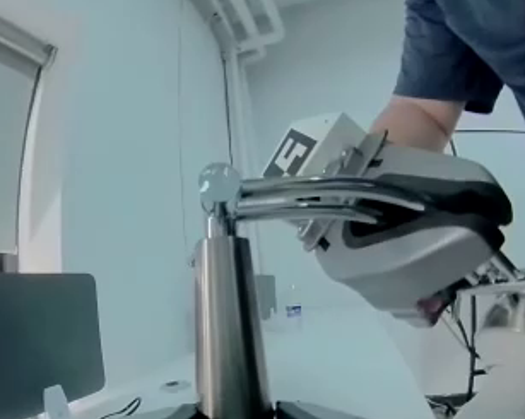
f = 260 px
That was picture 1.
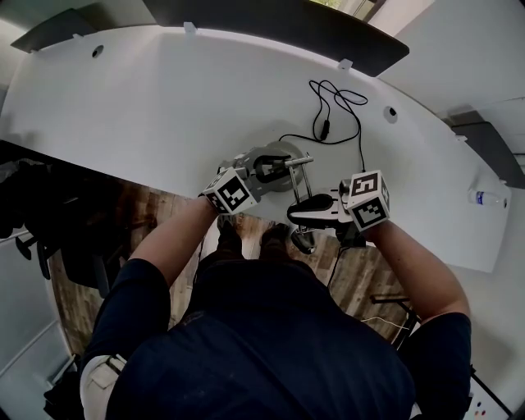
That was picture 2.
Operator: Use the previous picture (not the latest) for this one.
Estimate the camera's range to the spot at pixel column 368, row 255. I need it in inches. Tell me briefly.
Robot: 5.0 in from the camera.
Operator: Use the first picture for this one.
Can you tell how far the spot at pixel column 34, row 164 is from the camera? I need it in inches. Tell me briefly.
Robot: Somewhere near 23.0 in.
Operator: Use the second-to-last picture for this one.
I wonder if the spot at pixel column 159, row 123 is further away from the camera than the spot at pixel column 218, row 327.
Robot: yes
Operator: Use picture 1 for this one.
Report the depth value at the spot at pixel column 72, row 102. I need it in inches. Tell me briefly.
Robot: 24.2 in.
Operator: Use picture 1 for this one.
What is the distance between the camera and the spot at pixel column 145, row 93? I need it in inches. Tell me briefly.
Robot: 37.7 in, roughly.
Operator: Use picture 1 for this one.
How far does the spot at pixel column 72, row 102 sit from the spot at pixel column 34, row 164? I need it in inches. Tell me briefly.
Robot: Close to 7.9 in.
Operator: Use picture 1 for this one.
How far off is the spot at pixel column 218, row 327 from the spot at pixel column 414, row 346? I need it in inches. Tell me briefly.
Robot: roughly 69.4 in
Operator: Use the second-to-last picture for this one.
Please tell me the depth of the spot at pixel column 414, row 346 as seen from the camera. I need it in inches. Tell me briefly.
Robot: Somewhere near 52.6 in.
